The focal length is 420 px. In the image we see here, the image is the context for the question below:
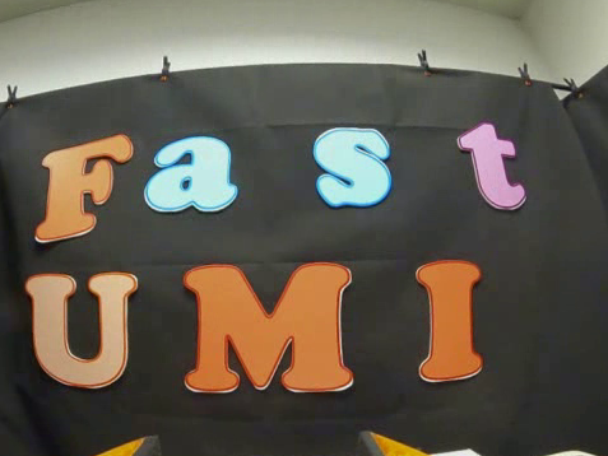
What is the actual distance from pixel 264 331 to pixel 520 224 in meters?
0.682

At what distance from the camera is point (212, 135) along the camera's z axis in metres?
1.006

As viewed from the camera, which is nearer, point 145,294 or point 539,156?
point 145,294

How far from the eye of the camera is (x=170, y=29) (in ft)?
6.850

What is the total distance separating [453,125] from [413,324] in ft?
2.044

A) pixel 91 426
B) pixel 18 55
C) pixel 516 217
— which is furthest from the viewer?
pixel 18 55

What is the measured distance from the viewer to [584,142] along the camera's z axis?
103.5cm

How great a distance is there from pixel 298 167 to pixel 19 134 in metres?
0.864

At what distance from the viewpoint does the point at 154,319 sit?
0.817 meters

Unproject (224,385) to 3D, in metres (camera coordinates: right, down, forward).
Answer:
(-0.159, 0.370, 0.775)

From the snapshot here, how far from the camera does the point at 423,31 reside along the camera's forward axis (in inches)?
82.10

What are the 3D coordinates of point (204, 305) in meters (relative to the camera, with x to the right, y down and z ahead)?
(-0.210, 0.185, 0.832)

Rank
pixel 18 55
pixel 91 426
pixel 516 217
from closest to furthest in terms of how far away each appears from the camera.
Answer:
pixel 91 426 → pixel 516 217 → pixel 18 55

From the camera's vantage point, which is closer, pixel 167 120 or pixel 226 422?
pixel 226 422

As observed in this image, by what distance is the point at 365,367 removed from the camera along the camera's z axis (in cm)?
80.1

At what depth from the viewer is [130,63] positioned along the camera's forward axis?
2026 mm

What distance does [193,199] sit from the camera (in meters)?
0.930

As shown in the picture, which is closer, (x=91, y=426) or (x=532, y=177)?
(x=91, y=426)

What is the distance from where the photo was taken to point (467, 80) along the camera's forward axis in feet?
3.760

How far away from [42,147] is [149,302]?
2.110 ft

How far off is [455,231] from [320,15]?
6.308ft

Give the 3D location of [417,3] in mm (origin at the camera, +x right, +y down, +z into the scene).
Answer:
(769, -1638, 2177)

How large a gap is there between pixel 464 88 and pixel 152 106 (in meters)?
0.931
